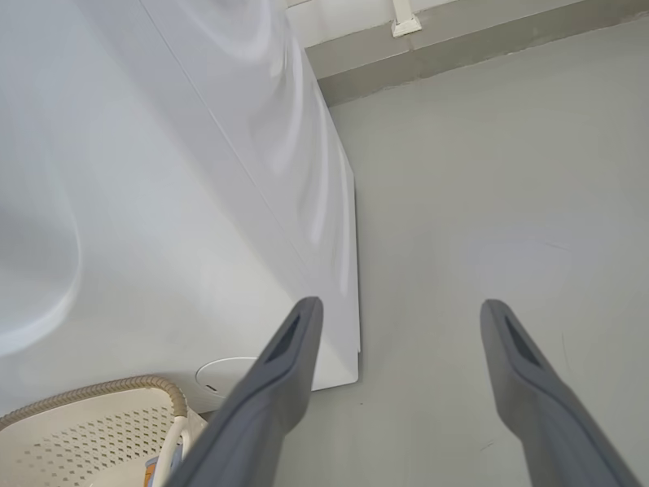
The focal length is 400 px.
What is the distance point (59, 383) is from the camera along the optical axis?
0.44 meters

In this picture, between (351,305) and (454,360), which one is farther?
(351,305)

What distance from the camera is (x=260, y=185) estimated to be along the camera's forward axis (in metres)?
0.32

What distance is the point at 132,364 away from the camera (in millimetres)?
412

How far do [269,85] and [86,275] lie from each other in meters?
0.23

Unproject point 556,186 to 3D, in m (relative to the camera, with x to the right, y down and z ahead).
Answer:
(0.333, -0.082, 0.531)

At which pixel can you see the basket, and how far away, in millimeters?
[71, 396], 440 millimeters

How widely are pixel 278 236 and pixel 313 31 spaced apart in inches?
33.94

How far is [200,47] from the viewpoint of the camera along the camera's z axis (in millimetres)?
283

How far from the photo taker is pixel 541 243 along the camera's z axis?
47.7 centimetres

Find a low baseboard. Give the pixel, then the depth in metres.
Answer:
[519, 26], 0.806 metres

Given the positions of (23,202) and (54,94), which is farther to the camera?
(23,202)

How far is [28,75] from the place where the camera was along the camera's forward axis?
0.701 ft

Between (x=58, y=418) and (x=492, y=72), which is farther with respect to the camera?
(x=492, y=72)

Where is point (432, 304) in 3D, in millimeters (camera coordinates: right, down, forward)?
(135, 77, 485)

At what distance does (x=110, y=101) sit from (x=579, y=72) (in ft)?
2.67

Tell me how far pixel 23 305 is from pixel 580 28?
106.1 cm

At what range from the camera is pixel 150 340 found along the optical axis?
15.00 inches

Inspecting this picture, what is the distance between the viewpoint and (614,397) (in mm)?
331
